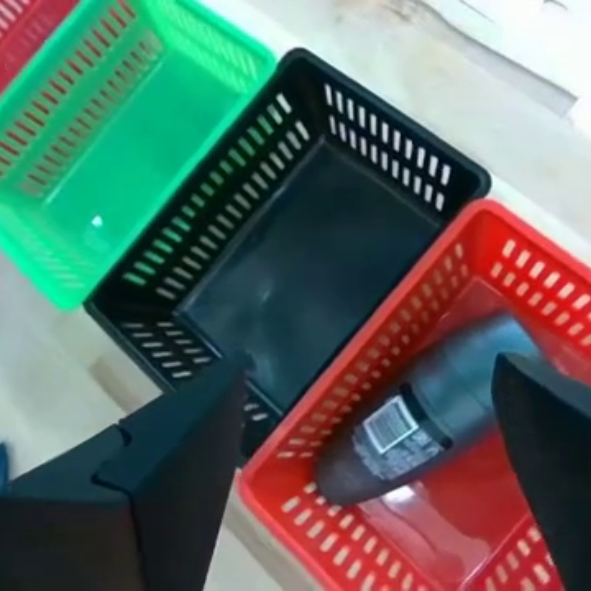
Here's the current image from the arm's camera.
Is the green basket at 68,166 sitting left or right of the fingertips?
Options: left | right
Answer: left
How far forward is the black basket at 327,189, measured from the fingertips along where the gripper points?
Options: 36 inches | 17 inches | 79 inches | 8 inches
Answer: 8 inches
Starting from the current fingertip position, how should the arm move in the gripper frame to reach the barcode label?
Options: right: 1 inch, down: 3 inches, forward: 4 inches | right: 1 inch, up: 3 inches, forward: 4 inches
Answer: right: 1 inch, down: 3 inches, forward: 4 inches
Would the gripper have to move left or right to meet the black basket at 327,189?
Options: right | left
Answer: left
